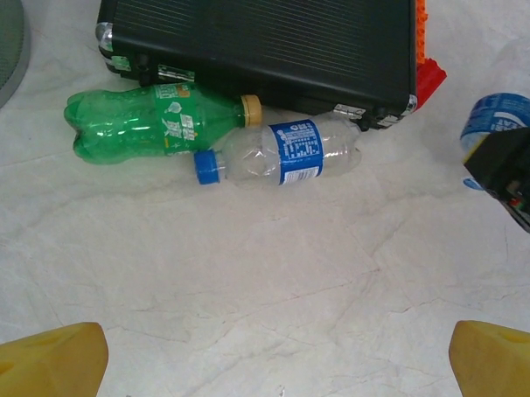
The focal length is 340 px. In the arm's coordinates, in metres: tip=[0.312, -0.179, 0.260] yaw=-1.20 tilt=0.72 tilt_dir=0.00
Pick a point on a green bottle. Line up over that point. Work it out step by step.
Green bottle: at (158, 122)
Where the gripper would land: (197, 299)
Error right in the image ≈ -0.042 m
Error up in the image ≈ 0.141 m
Image right, in the arm's axes = (cos(yaw), sin(yaw)) = (cos(-1.20), sin(-1.20)) = (0.362, -0.932)
Image up, in the arm's axes = (-sin(yaw), cos(yaw)) = (0.932, 0.362)
Move = error right × image right + error up × image up = -0.042 × (0.362, -0.932) + 0.141 × (0.932, 0.362) = (0.116, 0.090) m
Goal = tip + move = (0.312, -0.179) + (0.116, 0.090) = (0.428, -0.089) m
Length of the move = √(0.116² + 0.090²) = 0.147 m
Lined up before the move (within 0.02 m)? 0.147 ≥ 0.02, so no
